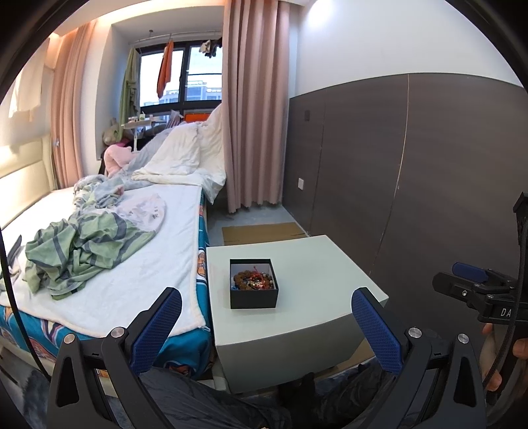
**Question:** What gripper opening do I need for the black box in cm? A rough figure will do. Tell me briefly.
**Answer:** Approximately 12 centimetres.

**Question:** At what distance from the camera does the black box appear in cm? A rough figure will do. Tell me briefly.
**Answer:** Estimated at 42 centimetres.

